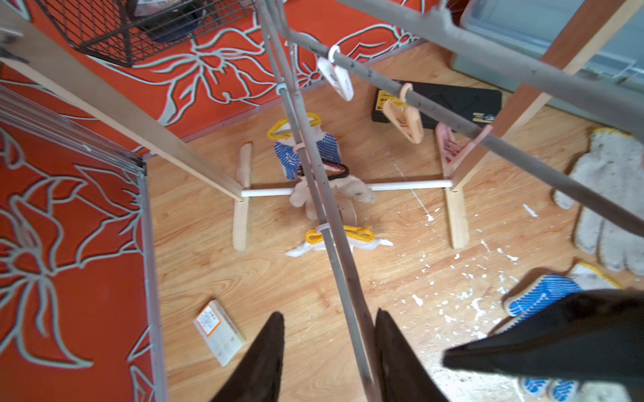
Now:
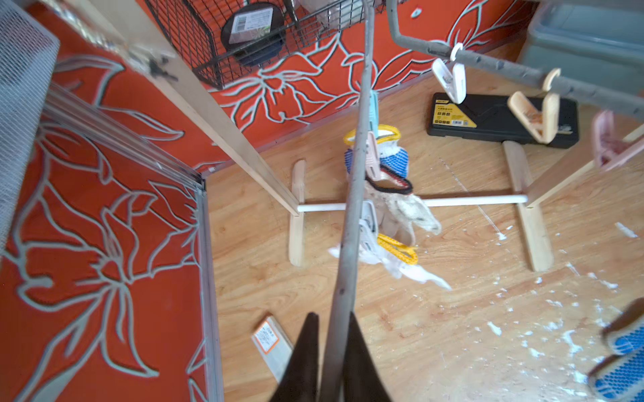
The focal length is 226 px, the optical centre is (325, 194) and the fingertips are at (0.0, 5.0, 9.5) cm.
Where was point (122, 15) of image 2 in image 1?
out of view
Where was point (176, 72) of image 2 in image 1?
[26, 49]
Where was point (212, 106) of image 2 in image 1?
[104, 90]
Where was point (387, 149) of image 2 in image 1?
[313, 135]
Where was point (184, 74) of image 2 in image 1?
[47, 53]
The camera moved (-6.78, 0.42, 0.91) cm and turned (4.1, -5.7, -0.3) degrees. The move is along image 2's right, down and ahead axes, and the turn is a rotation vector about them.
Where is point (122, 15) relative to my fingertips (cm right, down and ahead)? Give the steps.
In image 1: out of view, so can't triangulate
Depth ≈ 12.7 cm
Right of the camera ≈ -11.5 cm
Down from the camera ≈ -9.4 cm
From the fingertips = (right, down, depth) − fingertips = (-11.5, -9.4, 12.7) − (0.0, 5.0, 9.5) = (-11.5, -14.4, 3.2) cm
Between the fingers? no
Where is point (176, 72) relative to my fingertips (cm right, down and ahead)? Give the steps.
In image 1: (26, 49)
Lens distortion: small
Without the rotation = (26, 49) rotated by (-4.1, 5.7, 0.3) degrees = (91, 84)
Parallax in x = 91 − 176 = -85 px
Pixels from centre = 91 − 325 = -234 px
Depth = (focal length × move right − pixels from centre × move ahead) / parallax = (226 × (-6.78) − (-234) × 0.91) / (-85) = (-1532.28 − (-212.94)) / (-85) = -1319.34 / (-85) = 15.5 cm
Right of the camera ≈ -10.3 cm
Down from the camera ≈ -7.9 cm
From the fingertips = (right, down, depth) − fingertips = (-10.3, -7.9, 15.5) − (0.0, 5.0, 9.5) = (-10.3, -12.9, 6.0) cm
Between the fingers? no
